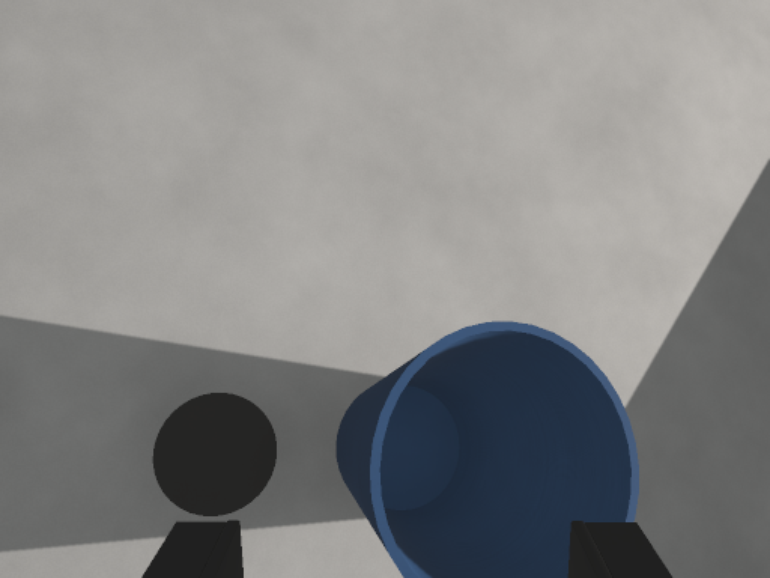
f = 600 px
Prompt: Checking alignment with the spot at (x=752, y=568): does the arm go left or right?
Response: right

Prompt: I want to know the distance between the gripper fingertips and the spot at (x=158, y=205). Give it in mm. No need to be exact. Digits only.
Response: 222

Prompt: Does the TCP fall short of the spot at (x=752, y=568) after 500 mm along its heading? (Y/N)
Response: N

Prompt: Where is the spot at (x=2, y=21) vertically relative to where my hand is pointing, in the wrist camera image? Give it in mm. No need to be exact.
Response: up 134

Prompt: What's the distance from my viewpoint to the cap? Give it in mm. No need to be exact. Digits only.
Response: 240

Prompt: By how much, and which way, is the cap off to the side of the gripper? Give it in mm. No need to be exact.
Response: left 75

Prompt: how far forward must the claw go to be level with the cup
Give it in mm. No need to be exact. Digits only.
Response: 156

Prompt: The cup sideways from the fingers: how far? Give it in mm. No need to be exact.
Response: right 39

